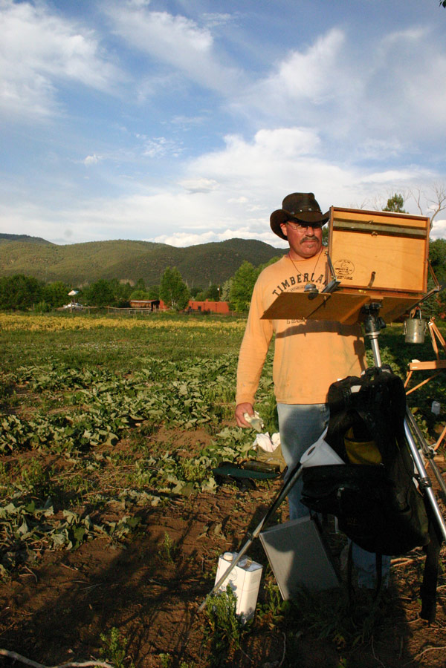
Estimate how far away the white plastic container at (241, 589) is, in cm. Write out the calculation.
Edges: (247, 556), (237, 615)
Physical size ~ 30.8 cm
Size in pixels = sqrt((247 - 237)**2 + (615 - 556)**2) = 60 px
Focal length ~ 480 px
Depth = focal length * physical size / size in pixels = 480 * 30.8 / 60 = 246.4 cm
